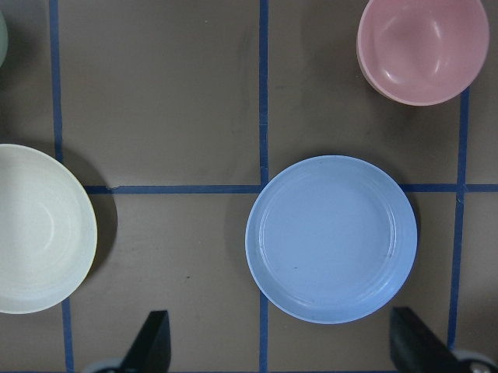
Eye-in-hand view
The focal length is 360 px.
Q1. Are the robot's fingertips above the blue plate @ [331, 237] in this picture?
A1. No.

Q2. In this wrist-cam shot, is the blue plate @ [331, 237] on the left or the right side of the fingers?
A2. Right.

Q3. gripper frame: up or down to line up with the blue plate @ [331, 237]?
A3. Down.

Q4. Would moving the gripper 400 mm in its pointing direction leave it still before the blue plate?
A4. No.

